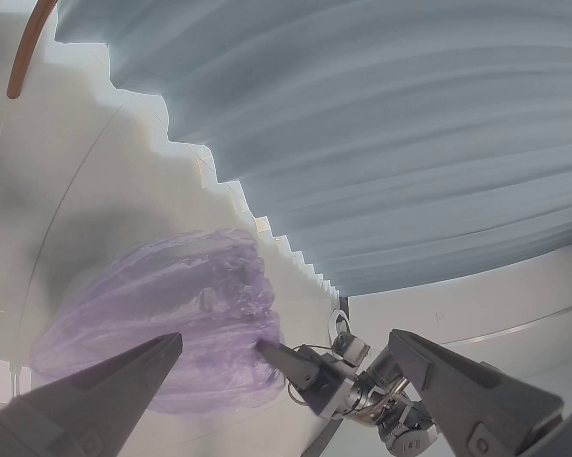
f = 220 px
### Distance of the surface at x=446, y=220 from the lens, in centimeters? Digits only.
86.5

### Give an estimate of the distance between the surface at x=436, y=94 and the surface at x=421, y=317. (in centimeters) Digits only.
190.9

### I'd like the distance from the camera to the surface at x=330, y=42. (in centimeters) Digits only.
33.4

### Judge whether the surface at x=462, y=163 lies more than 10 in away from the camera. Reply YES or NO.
YES

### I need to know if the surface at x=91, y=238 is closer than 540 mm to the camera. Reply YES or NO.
YES

